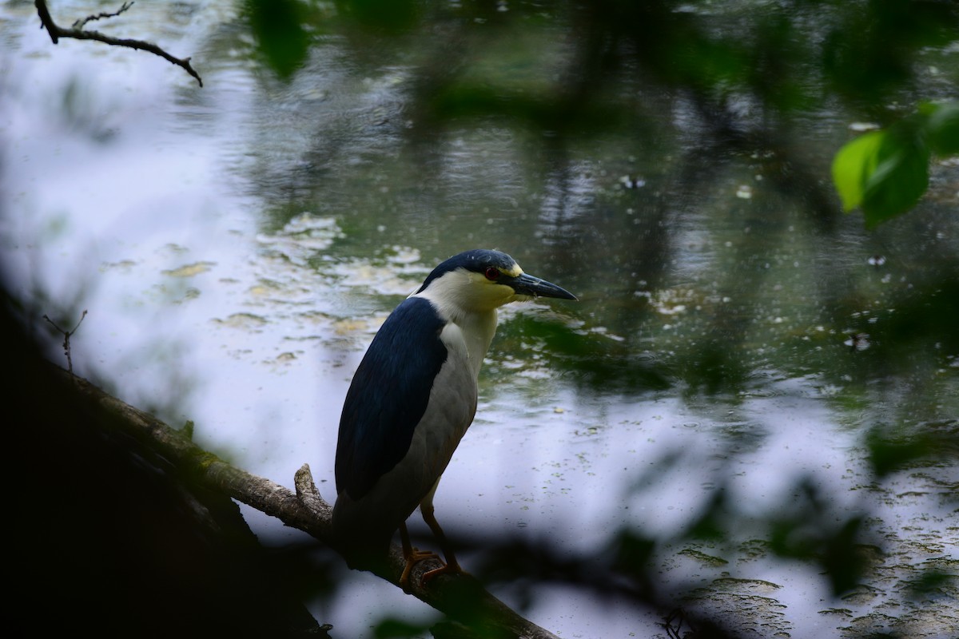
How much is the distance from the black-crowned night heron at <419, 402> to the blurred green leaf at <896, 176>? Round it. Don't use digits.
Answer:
Eighty-three centimetres.
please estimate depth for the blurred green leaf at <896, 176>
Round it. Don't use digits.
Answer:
Eighty-seven centimetres.
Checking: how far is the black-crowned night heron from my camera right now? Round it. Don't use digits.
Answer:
One hundred sixty-one centimetres.
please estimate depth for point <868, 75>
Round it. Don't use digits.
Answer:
Ninety-two centimetres.
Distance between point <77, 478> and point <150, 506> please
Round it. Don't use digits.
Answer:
Four centimetres.
